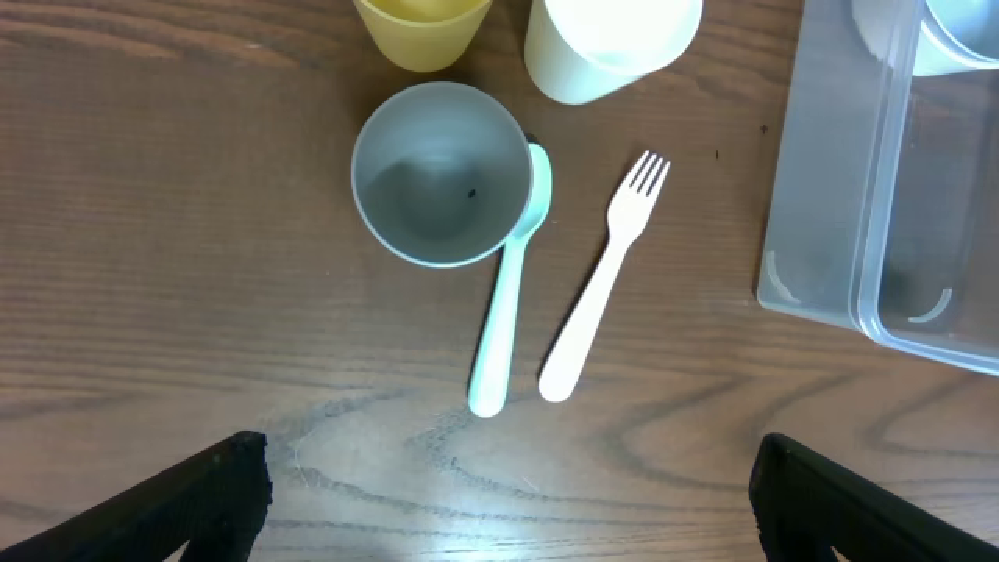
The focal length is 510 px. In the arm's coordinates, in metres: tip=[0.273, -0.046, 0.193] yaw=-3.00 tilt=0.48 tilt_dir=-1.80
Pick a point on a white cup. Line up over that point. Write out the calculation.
White cup: at (601, 41)
Going straight down, the gripper lands at: (435, 337)
Error right in the image ≈ 0.066 m
Error up in the image ≈ 0.139 m
Image right, in the arm's axes = (cos(yaw), sin(yaw)) = (cos(-3.00), sin(-3.00)) = (-0.990, -0.141)
Image up, in the arm's axes = (-sin(yaw), cos(yaw)) = (0.141, -0.990)
Move = error right × image right + error up × image up = 0.066 × (-0.990, -0.141) + 0.139 × (0.141, -0.990) = (-0.046, -0.147) m
Goal = tip + move = (0.273, -0.046) + (-0.046, -0.147) = (0.227, -0.193) m
Distance to move = √((-0.046)² + (-0.147)²) = 0.154 m
Lined up before moving (within 0.02 m)? 0.154 ≥ 0.02, so no
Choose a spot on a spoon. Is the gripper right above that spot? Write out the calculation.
Spoon: at (490, 372)
Going straight down, the gripper lands at: (435, 337)
Error right in the image ≈ 0.032 m
Error up in the image ≈ -0.021 m
Image right, in the arm's axes = (cos(yaw), sin(yaw)) = (cos(-3.00), sin(-3.00)) = (-0.990, -0.141)
Image up, in the arm's axes = (-sin(yaw), cos(yaw)) = (0.141, -0.990)
Move = error right × image right + error up × image up = 0.032 × (-0.990, -0.141) + (-0.021) × (0.141, -0.990) = (-0.035, 0.016) m
Goal = tip + move = (0.273, -0.046) + (-0.035, 0.016) = (0.238, -0.030) m
Distance to move = √((-0.035)² + 0.016²) = 0.038 m
Lined up (within 0.02 m)? 0.038 ≥ 0.02, so no
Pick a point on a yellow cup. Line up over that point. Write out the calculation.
Yellow cup: at (422, 30)
Going straight down, the gripper lands at: (435, 337)
Error right in the image ≈ -0.011 m
Error up in the image ≈ 0.141 m
Image right, in the arm's axes = (cos(yaw), sin(yaw)) = (cos(-3.00), sin(-3.00)) = (-0.990, -0.141)
Image up, in the arm's axes = (-sin(yaw), cos(yaw)) = (0.141, -0.990)
Move = error right × image right + error up × image up = -0.011 × (-0.990, -0.141) + 0.141 × (0.141, -0.990) = (0.031, -0.138) m
Goal = tip + move = (0.273, -0.046) + (0.031, -0.138) = (0.304, -0.184) m
Distance to move = √(0.031² + (-0.138)²) = 0.141 m
Lined up before moving (within 0.02 m)? 0.141 ≥ 0.02, so no
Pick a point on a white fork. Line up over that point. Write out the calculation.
White fork: at (632, 202)
Going straight down, the gripper lands at: (435, 337)
Error right in the image ≈ 0.120 m
Error up in the image ≈ 0.082 m
Image right, in the arm's axes = (cos(yaw), sin(yaw)) = (cos(-3.00), sin(-3.00)) = (-0.990, -0.141)
Image up, in the arm's axes = (-sin(yaw), cos(yaw)) = (0.141, -0.990)
Move = error right × image right + error up × image up = 0.120 × (-0.990, -0.141) + 0.082 × (0.141, -0.990) = (-0.107, -0.098) m
Goal = tip + move = (0.273, -0.046) + (-0.107, -0.098) = (0.166, -0.144) m
Distance to move = √((-0.107)² + (-0.098)²) = 0.145 m
Lined up before moving (within 0.02 m)? 0.145 ≥ 0.02, so no
